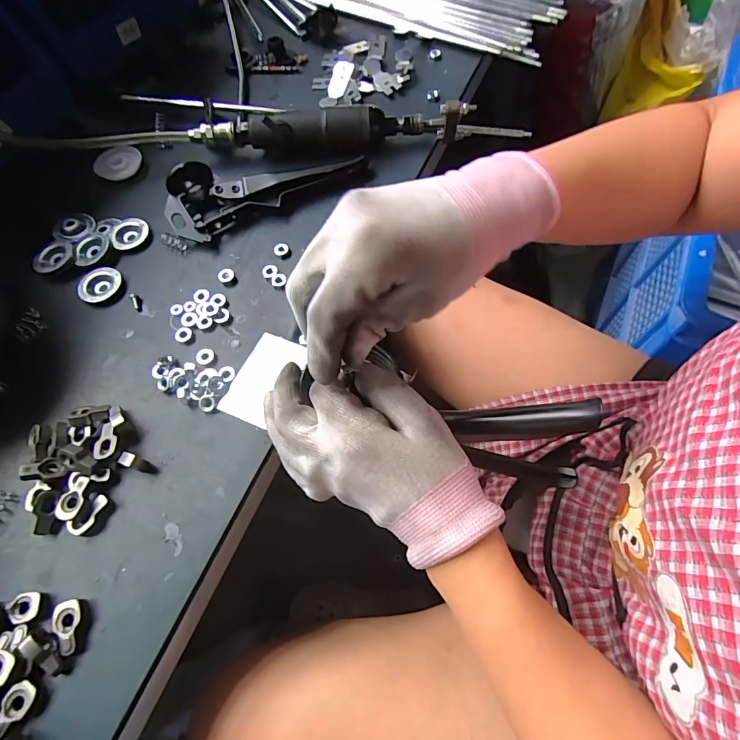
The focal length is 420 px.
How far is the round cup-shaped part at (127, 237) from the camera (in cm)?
41.7
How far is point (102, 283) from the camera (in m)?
0.387
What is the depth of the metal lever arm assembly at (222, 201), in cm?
41.9
